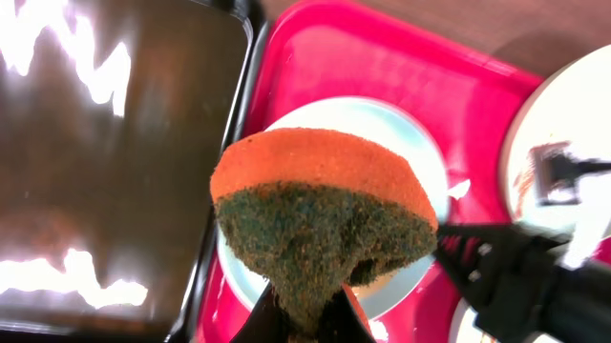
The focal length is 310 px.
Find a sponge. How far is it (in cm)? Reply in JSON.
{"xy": [326, 213], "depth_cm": 6.0}
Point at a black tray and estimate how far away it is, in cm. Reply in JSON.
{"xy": [107, 171], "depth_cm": 21.4}
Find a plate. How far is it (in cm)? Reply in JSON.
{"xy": [366, 118], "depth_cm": 23.7}
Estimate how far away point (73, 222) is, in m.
0.21
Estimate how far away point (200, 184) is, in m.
0.23
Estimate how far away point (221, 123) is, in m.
0.23
